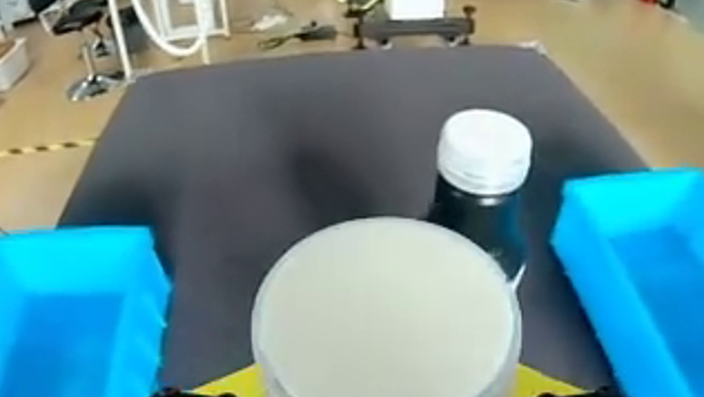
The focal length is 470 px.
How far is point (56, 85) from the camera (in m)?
2.20
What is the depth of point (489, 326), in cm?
7.4
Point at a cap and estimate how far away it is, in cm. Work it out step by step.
Position in the image: (486, 146)
Edge pixels: (439, 143), (528, 161)
Size in pixels = √((528 - 439)² + (161 - 143)²) = 91 px
Real size ≈ 3.9 cm
Depth = focal length × real size / size in pixels = 470 × 3.9 / 91 = 20.1 cm
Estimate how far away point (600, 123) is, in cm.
60.0
